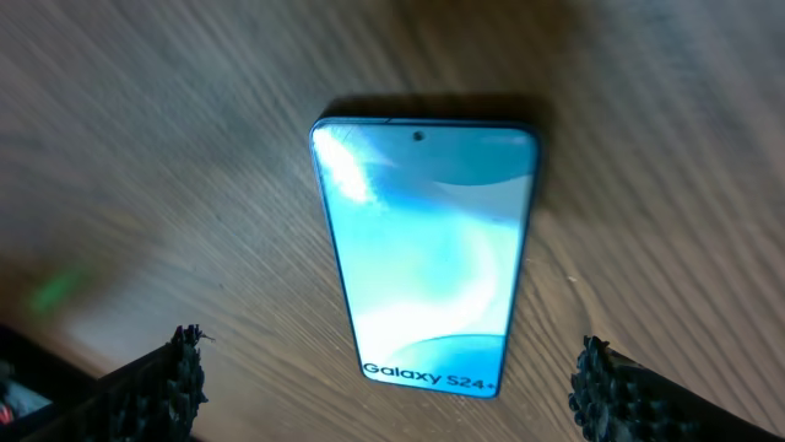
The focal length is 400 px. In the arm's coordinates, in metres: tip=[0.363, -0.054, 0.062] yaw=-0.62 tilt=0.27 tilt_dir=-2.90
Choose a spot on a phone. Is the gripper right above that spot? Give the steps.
Phone: pixel (426, 179)
Spot straight below the gripper: (422, 210)
Gap right in the picture ≈ 0.001 m
Gap up in the picture ≈ 0.013 m
Picture right, in the arm's axes = (cos(yaw), sin(yaw)) = (cos(-0.62), sin(-0.62)) = (0.814, -0.581)
Picture up, in the arm's axes = (-sin(yaw), cos(yaw)) = (0.581, 0.814)
Move = gap right × picture right + gap up × picture up = 0.001 × (0.814, -0.581) + 0.013 × (0.581, 0.814) = (0.008, 0.010) m
New position = tip + move = (0.363, -0.054) + (0.008, 0.010) = (0.371, -0.044) m
Distance to move = √(0.008² + 0.010²) = 0.013 m
Lined up (within 0.02 m)? 0.013 < 0.02, so yes
